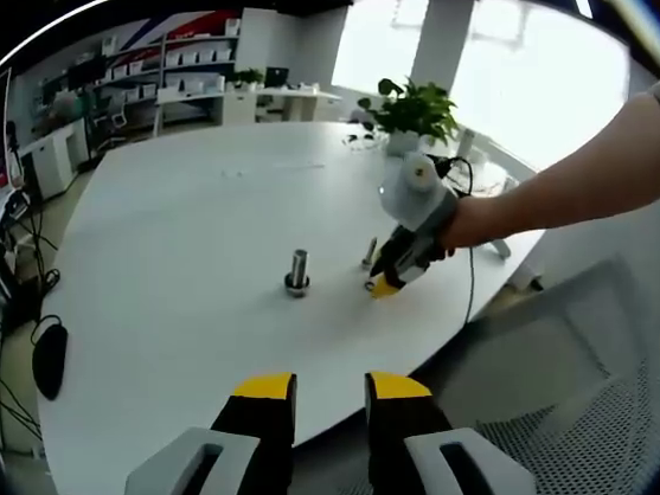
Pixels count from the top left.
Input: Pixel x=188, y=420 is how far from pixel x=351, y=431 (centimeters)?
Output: 17.1
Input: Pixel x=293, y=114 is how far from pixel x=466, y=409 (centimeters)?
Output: 376.7
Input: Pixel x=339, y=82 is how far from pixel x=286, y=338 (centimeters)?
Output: 440.6
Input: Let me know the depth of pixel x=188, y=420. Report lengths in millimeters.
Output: 179
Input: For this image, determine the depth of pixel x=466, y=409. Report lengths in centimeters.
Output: 21.6
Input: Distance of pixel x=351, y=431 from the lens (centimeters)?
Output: 21.1
